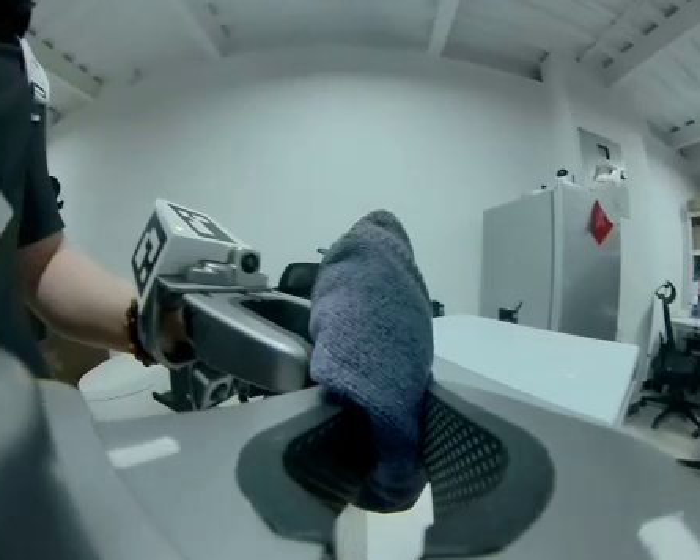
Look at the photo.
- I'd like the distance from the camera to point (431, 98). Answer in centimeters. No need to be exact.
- Roughly 124 centimeters.
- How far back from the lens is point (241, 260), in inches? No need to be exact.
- 8 inches from the camera.
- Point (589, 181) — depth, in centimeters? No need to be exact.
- I'd say 94 centimeters.
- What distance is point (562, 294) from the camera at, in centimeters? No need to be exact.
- Close to 65 centimeters.
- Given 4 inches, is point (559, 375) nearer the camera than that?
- no
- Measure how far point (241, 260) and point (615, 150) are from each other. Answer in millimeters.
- Around 2239 millimeters.
